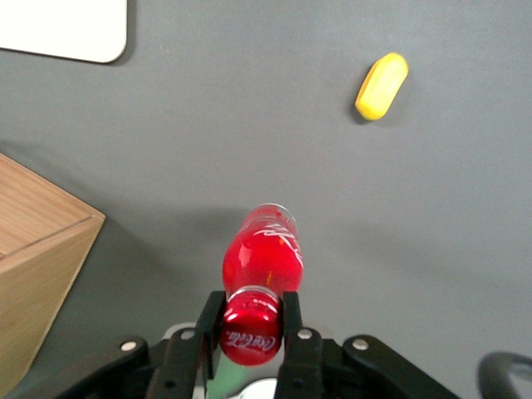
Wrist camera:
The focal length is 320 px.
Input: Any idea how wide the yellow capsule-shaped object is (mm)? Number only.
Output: 43
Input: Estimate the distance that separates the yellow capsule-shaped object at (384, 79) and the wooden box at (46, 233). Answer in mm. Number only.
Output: 450
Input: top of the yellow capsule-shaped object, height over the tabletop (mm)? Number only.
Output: 50
